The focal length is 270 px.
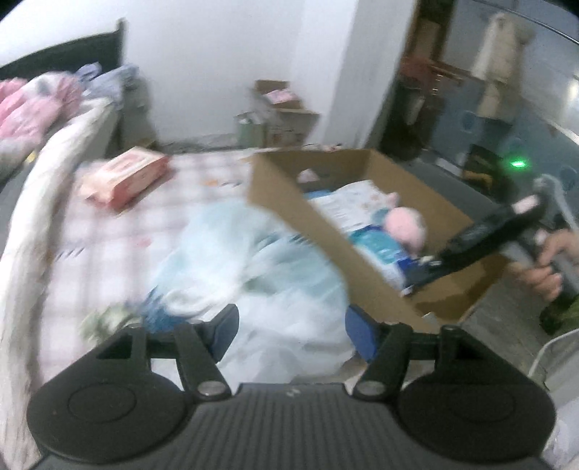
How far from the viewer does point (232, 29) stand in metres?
1.361

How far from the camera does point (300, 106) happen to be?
5.402ft

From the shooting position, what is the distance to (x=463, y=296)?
39.6 cm

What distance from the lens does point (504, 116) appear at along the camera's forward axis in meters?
1.286

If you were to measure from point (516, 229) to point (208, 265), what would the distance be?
0.982ft

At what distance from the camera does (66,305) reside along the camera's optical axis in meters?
0.250

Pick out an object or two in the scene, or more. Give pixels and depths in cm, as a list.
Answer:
- cardboard box (289, 203): 34.9 cm
- pale blue-white plastic package (252, 267): 23.8 cm
- pink pack (127, 177): 41.0 cm
- checked bed cover (109, 252): 33.7 cm

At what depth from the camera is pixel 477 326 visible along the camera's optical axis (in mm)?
958

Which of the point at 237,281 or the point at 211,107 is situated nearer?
the point at 237,281

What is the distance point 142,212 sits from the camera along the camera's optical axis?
1.383 feet

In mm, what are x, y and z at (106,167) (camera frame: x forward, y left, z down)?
(419, 366, -155)

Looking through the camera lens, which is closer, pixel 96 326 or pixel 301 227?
pixel 96 326

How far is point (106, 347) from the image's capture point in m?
0.071

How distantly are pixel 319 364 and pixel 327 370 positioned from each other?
0.016 meters

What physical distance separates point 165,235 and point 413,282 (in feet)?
1.169

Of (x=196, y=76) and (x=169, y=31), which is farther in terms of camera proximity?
(x=196, y=76)

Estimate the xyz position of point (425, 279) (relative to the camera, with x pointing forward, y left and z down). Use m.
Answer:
(0.258, -0.140, 0.036)

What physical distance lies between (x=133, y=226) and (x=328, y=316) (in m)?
0.353
